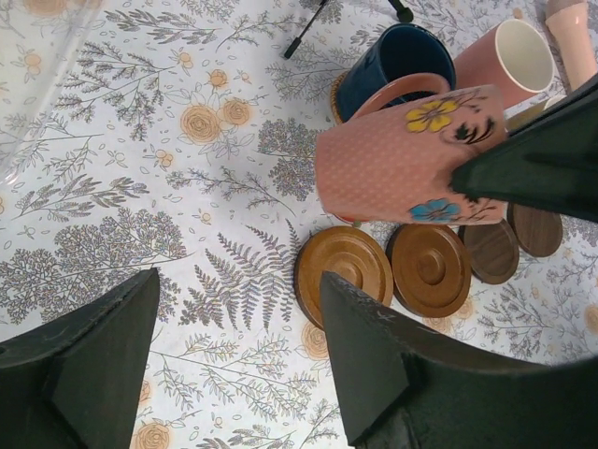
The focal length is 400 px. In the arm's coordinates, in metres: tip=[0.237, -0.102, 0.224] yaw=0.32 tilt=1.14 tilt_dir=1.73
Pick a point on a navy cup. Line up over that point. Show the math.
Navy cup: at (408, 51)
Going straight down, the gripper lands at: (160, 306)
Error right in the picture ≈ 0.223 m
Error up in the picture ≈ 0.251 m
Picture right, in the arm's axes = (cos(yaw), sin(yaw)) = (cos(0.32), sin(0.32)) = (0.949, 0.315)
Picture up, in the arm's axes = (-sin(yaw), cos(yaw)) = (-0.315, 0.949)
Move = error right × picture right + error up × picture up = 0.223 × (0.949, 0.315) + 0.251 × (-0.315, 0.949) = (0.133, 0.308) m
Target = tip + move = (0.237, -0.102) + (0.133, 0.308) = (0.370, 0.206) m
Distance to move = √(0.133² + 0.308²) = 0.335 m
Lined up before the move (within 0.02 m)? 0.335 ≥ 0.02, so no
